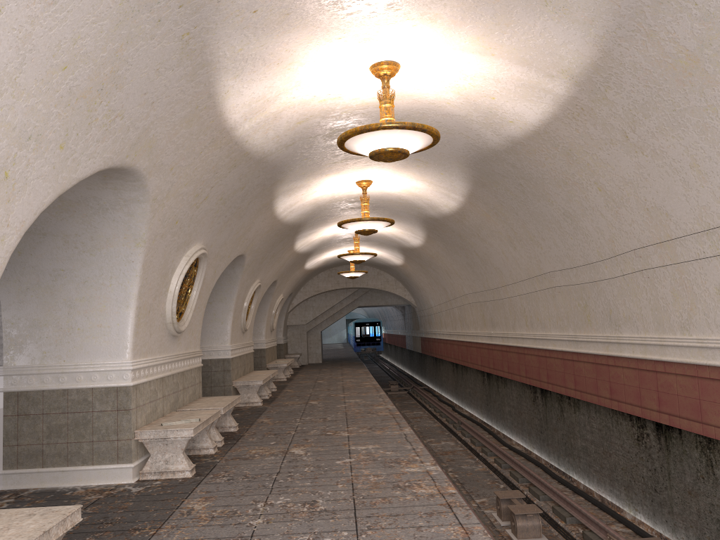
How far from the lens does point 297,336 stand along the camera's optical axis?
26.5 m

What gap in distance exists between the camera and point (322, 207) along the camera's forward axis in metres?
12.5

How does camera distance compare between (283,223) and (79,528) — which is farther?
(283,223)

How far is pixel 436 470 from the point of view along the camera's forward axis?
6287 millimetres

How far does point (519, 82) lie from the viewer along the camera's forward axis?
19.7 feet

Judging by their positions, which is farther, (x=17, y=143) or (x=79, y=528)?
(x=79, y=528)

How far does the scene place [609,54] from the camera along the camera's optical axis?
16.1ft

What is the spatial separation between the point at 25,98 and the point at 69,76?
330 millimetres

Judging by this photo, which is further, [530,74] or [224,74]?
[530,74]

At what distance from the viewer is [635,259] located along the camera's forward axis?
22.4ft

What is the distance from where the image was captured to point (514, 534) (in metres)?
7.52

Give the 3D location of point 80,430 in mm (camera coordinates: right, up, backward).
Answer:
(-2848, -1637, -6353)

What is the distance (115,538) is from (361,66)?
4.60 metres

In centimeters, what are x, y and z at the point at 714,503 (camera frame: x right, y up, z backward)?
(340, -224, -598)

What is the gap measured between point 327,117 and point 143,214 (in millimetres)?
2506

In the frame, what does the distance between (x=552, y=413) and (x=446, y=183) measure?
4.24m

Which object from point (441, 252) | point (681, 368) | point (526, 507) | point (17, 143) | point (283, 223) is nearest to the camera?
point (17, 143)

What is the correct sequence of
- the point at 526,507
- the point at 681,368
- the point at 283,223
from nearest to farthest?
1. the point at 681,368
2. the point at 526,507
3. the point at 283,223

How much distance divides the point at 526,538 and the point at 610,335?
2.68m

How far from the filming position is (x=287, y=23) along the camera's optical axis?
4.87m

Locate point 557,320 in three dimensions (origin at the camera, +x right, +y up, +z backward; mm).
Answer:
(3068, -793, -9699)

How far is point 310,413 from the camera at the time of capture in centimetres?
1101

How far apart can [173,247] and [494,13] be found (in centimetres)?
429
